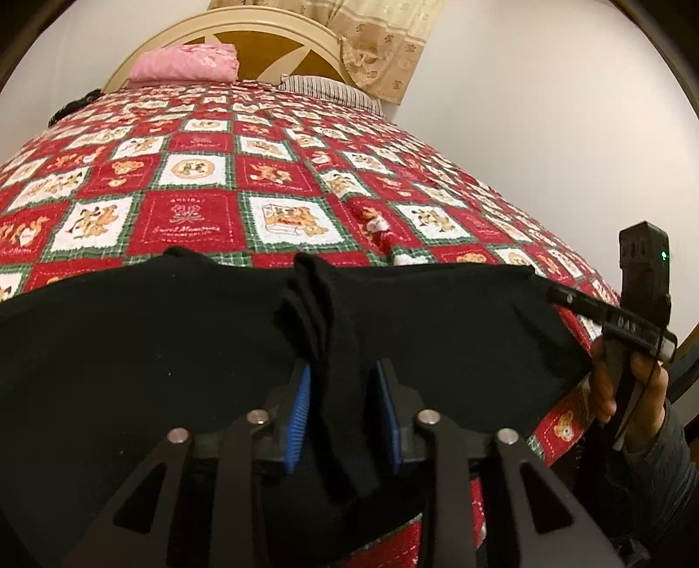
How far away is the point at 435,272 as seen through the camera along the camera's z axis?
0.606 feet

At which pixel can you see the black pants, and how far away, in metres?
(131, 350), 0.094 metres

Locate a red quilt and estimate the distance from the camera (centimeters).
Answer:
(192, 219), 18.7 centimeters

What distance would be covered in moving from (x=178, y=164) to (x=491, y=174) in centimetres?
183.7

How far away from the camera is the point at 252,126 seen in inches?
15.47

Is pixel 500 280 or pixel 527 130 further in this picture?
pixel 527 130

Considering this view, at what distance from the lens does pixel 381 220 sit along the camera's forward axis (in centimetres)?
26.2

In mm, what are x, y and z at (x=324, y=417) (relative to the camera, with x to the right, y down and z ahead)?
(-7, 48, 100)

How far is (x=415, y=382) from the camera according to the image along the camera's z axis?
0.129 metres

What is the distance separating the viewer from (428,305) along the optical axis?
6.43 inches

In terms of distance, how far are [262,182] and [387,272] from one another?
17.9 cm

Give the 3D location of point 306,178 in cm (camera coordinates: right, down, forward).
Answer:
(-4.3, -14.7, 30.1)

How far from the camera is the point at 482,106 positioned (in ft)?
4.591

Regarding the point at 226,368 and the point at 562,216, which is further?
the point at 562,216

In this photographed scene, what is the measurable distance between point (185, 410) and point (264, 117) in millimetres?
606

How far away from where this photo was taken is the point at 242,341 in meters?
0.116

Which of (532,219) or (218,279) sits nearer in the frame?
(218,279)

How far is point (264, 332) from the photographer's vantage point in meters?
0.122

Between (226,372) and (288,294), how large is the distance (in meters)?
0.050
